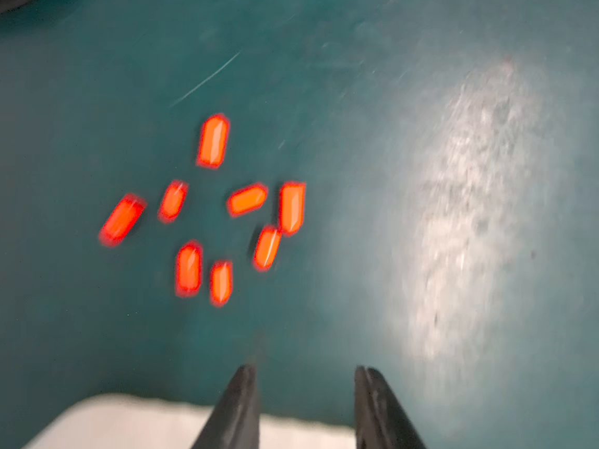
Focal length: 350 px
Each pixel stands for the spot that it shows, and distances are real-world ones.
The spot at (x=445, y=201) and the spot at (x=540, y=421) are 5.6 inches apart.
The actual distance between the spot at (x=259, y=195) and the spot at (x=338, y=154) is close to 1.9 inches.
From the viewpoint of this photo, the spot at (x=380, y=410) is 3.1 inches away.
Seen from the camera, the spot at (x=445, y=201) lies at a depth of 7.8 inches.
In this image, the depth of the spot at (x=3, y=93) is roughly 7.3 inches.
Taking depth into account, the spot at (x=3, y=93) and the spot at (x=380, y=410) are 9.0 inches apart.
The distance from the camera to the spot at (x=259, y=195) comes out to 7.6 inches.
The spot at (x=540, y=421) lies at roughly 8.6 inches from the camera.
